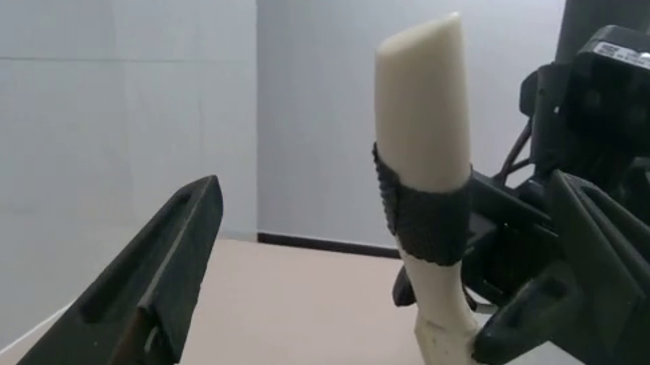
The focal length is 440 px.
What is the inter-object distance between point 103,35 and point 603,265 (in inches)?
28.67

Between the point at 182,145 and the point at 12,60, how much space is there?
0.415 m

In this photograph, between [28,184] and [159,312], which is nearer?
[159,312]

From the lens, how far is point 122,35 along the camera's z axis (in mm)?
700

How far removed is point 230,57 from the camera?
1.040m

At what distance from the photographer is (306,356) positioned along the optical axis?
27.65 inches

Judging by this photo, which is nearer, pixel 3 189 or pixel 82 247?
pixel 3 189

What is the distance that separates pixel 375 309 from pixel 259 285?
23.2cm

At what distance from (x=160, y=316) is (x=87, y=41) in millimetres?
670

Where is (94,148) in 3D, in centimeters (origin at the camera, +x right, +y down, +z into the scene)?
(-35.8, -5.2, 70.5)

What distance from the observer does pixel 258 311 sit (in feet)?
2.571

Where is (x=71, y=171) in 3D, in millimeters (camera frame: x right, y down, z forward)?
(-376, -16, 673)

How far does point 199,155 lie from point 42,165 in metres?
0.416

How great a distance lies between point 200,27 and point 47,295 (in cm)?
55.8

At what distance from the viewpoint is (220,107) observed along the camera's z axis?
3.483ft

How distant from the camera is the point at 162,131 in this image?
0.869m

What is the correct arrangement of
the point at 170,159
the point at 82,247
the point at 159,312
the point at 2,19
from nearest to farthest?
the point at 159,312 → the point at 2,19 → the point at 82,247 → the point at 170,159

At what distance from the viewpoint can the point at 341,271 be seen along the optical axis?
875 millimetres

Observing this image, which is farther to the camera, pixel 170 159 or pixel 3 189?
pixel 170 159

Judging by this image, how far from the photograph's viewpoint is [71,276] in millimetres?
729

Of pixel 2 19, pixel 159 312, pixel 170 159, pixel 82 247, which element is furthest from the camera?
pixel 170 159

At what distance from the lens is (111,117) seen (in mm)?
727

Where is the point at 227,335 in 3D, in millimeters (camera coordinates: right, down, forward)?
(-159, 253, 715)
